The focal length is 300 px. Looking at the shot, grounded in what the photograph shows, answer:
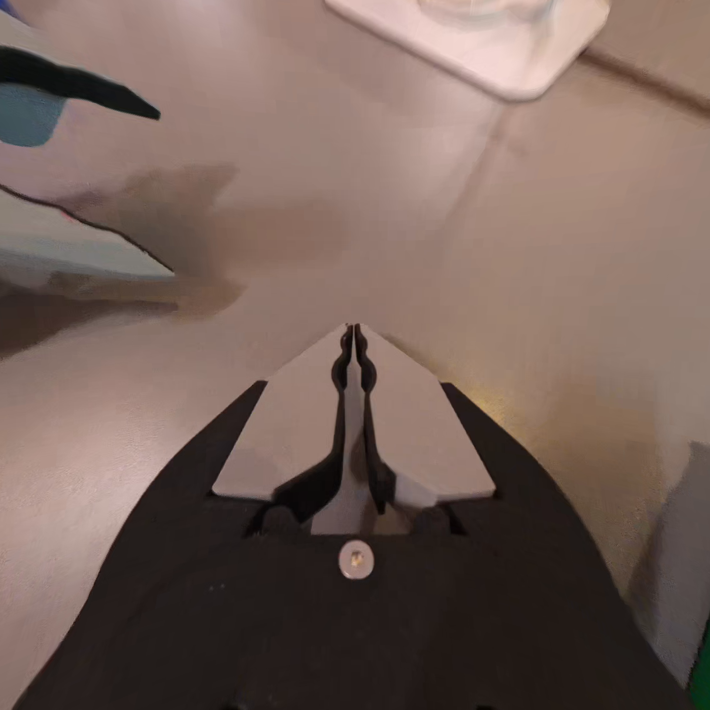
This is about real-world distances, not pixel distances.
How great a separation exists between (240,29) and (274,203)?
7.54 inches

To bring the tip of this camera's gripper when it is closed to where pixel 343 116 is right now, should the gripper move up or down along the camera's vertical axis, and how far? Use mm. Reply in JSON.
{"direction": "up", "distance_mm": 168}

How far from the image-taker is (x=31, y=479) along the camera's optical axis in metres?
0.15

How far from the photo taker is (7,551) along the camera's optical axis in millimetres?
137

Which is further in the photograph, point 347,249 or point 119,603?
point 347,249

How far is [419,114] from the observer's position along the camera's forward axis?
0.754 ft

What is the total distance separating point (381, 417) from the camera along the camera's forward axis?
8.2cm

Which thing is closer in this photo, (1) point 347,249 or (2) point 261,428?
(2) point 261,428

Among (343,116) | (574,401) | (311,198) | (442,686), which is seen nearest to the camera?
(442,686)

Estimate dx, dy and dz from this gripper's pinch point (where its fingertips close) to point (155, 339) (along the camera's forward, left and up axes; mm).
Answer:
(18, 114, -6)

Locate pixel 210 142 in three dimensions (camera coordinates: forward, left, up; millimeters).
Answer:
(217, 105, 155)

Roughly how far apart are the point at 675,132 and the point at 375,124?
0.23m

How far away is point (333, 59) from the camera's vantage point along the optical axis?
0.809ft

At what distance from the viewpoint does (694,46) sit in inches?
10.27

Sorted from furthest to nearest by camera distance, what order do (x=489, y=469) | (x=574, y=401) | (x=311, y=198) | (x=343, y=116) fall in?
(x=343, y=116) → (x=311, y=198) → (x=574, y=401) → (x=489, y=469)

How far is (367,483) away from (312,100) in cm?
27.8

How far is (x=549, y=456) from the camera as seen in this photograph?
15.5 centimetres

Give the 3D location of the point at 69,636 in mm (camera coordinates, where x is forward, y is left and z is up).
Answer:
(44, 42, -42)

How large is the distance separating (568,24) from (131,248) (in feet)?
1.30

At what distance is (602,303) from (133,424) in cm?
27.8

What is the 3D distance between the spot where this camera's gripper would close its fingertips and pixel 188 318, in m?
0.10

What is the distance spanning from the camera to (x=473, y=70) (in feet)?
0.79

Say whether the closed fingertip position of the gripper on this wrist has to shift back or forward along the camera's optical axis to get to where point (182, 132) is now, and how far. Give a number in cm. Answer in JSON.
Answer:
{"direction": "forward", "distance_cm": 6.7}

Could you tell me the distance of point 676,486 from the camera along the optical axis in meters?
0.15

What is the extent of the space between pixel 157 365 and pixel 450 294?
175 millimetres

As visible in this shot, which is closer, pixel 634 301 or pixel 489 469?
pixel 489 469

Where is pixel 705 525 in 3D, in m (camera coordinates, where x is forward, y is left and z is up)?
(0.146, -0.172, -0.084)
